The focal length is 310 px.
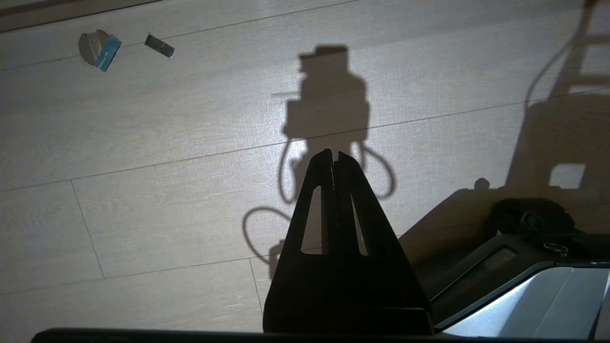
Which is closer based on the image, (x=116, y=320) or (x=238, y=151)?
(x=238, y=151)

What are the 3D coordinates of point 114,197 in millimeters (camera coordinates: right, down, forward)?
(-343, 39, 552)

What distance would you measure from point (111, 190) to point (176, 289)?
0.218 m

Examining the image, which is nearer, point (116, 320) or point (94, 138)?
point (94, 138)

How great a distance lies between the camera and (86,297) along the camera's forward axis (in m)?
0.599

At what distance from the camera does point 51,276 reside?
1.940 ft

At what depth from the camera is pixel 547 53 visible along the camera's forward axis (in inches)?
18.98

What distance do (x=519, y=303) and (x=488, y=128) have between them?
30.2 cm

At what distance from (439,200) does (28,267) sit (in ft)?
2.538

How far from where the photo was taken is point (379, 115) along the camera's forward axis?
20.05 inches

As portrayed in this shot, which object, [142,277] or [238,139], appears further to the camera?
[142,277]

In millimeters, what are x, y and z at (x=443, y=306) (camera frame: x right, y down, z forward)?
(154, 147, 346)

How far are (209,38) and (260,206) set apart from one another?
286 mm

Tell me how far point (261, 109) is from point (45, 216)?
448 mm

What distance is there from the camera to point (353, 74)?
19.53 inches

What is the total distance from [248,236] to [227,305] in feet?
0.492

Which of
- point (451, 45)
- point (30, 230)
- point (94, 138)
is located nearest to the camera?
point (451, 45)

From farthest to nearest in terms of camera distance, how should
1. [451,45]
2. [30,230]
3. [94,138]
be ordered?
1. [30,230]
2. [94,138]
3. [451,45]

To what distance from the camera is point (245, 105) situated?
1.676ft

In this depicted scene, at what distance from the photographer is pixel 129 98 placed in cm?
51.4

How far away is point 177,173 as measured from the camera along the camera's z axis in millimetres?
539

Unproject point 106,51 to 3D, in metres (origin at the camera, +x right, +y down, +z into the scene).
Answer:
(-0.322, -0.200, 0.496)

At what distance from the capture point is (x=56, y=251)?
0.579m
